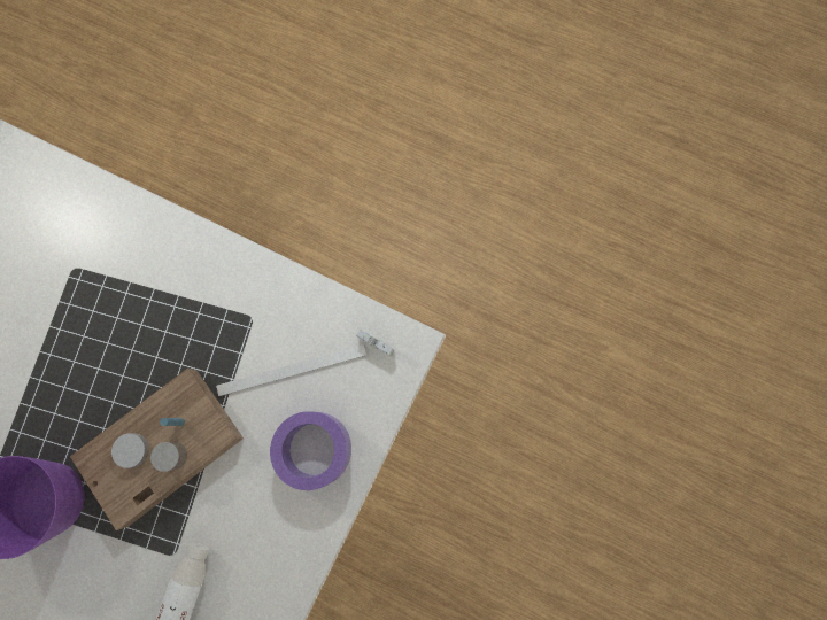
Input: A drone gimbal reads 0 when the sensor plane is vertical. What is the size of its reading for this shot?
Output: about 79°
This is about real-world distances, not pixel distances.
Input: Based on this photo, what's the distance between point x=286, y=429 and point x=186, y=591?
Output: about 26.0 centimetres
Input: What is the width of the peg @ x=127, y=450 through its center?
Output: about 4.9 centimetres
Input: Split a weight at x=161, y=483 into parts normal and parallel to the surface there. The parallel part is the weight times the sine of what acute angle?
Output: about 0°
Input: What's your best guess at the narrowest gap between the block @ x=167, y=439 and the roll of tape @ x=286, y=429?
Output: about 5.6 centimetres
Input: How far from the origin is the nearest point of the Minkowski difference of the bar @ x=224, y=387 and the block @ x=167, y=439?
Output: about 0.6 centimetres
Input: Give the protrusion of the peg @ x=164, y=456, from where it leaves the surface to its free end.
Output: about 2.9 centimetres
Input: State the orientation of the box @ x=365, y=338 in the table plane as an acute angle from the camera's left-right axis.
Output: about 30°
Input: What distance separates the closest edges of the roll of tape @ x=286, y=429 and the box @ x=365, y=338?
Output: about 12.2 centimetres
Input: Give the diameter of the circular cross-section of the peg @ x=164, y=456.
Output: about 4.1 centimetres
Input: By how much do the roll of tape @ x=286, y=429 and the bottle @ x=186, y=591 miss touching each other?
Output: about 14.8 centimetres
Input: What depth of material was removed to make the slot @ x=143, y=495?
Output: about 2.4 centimetres
